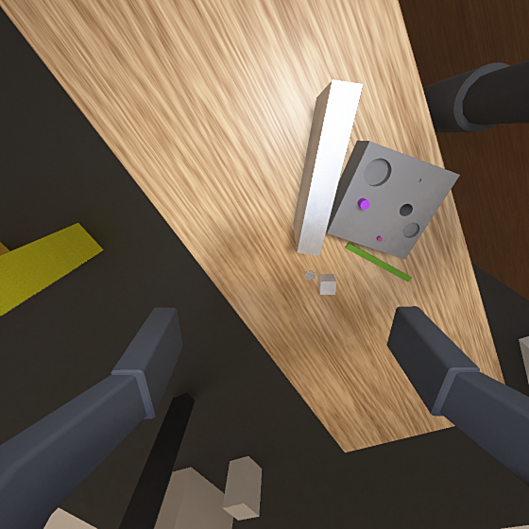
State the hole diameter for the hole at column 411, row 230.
2.7 cm
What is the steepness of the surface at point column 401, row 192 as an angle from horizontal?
0 degrees
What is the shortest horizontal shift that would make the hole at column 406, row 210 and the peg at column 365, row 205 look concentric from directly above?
7.4 cm
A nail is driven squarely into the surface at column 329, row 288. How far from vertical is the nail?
0 degrees
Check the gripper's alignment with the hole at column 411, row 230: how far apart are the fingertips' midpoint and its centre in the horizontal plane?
23.4 cm
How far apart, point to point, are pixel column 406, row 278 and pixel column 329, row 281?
17.3 cm
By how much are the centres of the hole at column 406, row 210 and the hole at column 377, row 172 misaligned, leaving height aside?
8.2 cm
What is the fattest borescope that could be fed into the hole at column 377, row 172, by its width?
4.2 cm
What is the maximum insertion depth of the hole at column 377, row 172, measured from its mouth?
1.4 cm
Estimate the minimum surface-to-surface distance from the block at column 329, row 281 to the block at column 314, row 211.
11.4 cm
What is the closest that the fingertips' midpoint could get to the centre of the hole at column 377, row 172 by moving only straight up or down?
14.8 cm
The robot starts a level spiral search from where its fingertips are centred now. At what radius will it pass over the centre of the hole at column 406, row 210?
20.8 cm
